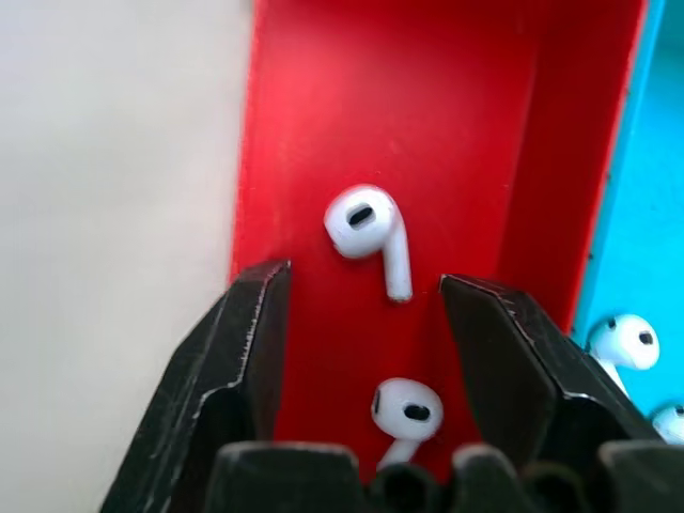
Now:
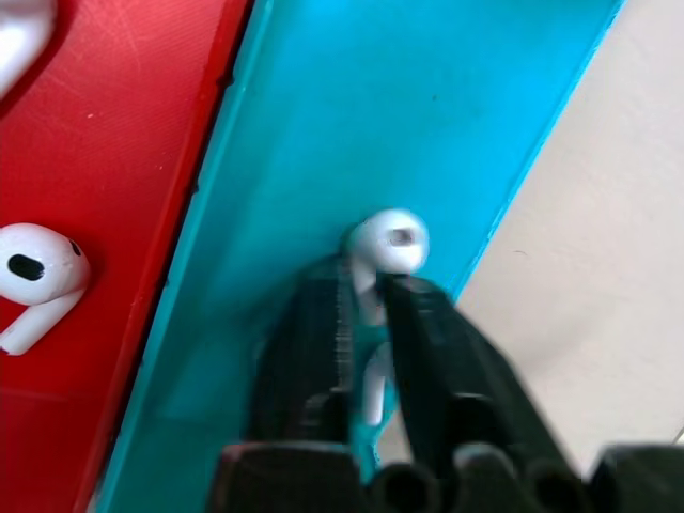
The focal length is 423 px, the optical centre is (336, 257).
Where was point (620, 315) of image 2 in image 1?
out of view
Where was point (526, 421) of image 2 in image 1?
on the gripper
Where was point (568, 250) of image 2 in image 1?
out of view
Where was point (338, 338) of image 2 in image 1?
on the gripper
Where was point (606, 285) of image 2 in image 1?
out of view
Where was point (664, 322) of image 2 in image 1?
out of view
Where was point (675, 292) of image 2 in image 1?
out of view
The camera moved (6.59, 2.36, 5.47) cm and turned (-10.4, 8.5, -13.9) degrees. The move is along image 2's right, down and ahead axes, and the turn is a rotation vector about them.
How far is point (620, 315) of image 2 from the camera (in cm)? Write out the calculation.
Same point in image 1: out of view, so can't triangulate
Estimated depth ~ 13.9 cm
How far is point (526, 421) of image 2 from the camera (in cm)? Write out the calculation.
Same point in image 1: it moves with the camera, so can't triangulate
Estimated depth ~ 6.3 cm
